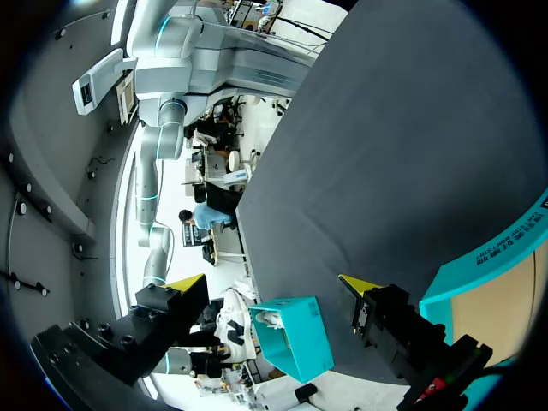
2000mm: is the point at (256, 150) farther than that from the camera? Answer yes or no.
Yes
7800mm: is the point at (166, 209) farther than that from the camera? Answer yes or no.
No
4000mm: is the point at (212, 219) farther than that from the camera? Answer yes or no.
No
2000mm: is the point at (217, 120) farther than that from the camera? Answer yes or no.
Yes
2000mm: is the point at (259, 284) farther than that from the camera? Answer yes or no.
No
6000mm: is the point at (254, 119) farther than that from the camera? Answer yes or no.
No
